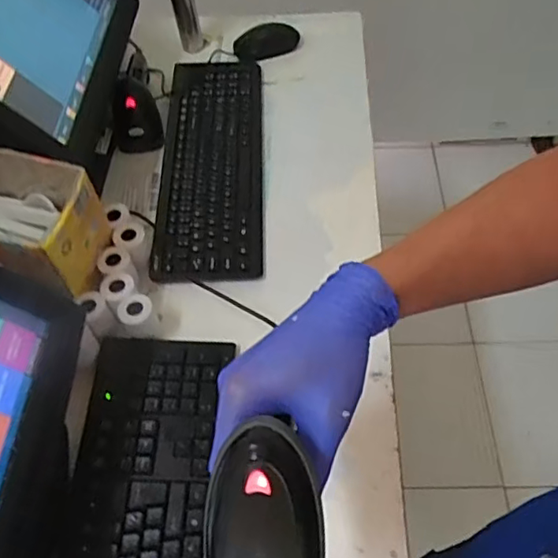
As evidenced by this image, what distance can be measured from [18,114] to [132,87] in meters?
0.19

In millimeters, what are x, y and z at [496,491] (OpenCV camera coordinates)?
(504, 493, 1320)

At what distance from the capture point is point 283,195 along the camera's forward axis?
721 millimetres

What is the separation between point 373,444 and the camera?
571 millimetres

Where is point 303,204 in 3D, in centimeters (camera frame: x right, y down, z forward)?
(3.0, -9.4, 71.7)

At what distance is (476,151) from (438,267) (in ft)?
5.37

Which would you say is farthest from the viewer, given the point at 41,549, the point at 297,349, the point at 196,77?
the point at 196,77

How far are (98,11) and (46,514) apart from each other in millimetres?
607

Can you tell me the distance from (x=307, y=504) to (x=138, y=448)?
290 millimetres

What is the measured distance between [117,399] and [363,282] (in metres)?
0.34

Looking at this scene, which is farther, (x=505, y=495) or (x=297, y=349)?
(x=505, y=495)

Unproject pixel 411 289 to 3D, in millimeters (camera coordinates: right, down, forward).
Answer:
(88, 7, 378)

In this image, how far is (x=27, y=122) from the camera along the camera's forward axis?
23.27 inches

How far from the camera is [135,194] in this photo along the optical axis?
2.529ft

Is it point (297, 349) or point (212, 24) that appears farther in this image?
point (212, 24)

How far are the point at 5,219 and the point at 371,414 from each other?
461mm

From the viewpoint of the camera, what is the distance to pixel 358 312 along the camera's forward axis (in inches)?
14.29

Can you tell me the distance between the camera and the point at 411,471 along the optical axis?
1.33m

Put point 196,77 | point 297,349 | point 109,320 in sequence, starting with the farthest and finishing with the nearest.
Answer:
point 196,77 → point 109,320 → point 297,349

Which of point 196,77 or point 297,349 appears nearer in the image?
point 297,349

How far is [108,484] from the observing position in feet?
1.77

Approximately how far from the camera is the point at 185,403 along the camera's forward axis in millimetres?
589

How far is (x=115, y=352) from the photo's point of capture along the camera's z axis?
620mm
